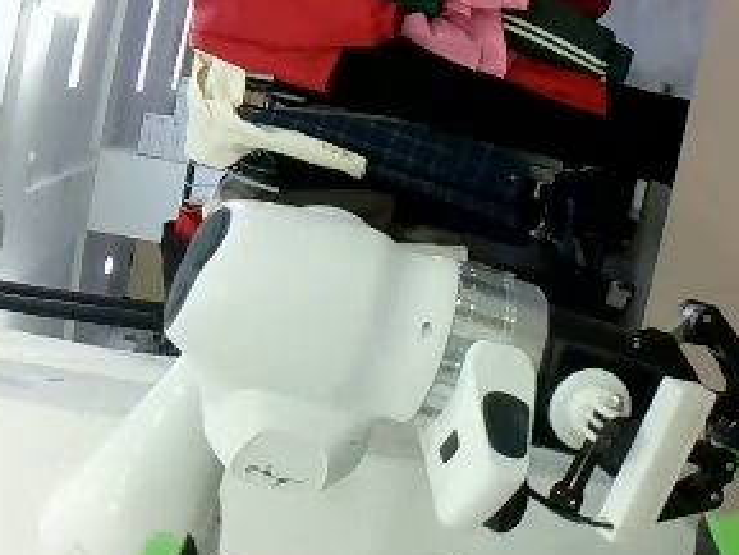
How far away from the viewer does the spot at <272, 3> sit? 1817 mm.
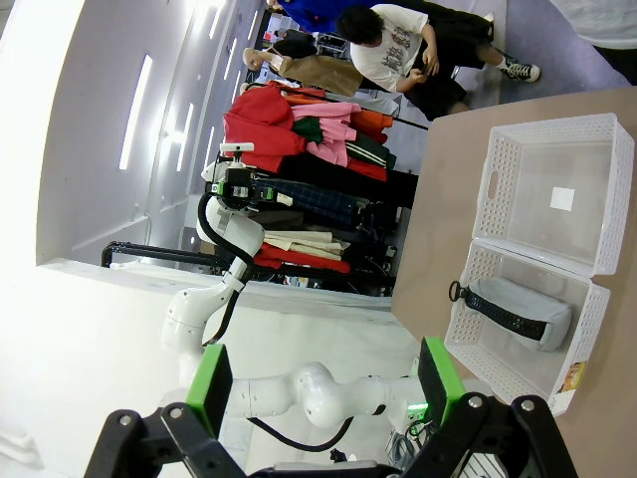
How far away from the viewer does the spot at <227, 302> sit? 914 mm.
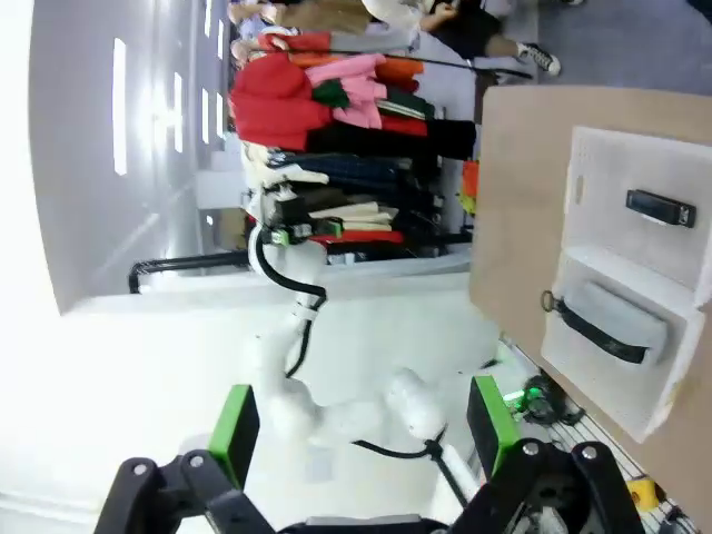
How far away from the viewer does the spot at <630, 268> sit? 536 mm.
